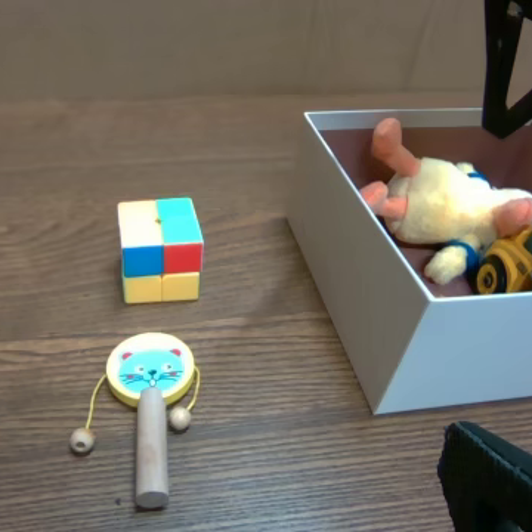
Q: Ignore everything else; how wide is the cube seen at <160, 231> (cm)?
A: Best guess: 4.9 cm.
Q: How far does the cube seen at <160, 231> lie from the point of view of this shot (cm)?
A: About 29.8 cm.
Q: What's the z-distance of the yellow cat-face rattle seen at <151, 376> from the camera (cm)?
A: Estimated at 26.6 cm.
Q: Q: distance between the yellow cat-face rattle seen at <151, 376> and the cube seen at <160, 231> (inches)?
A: It's about 3.5 in.
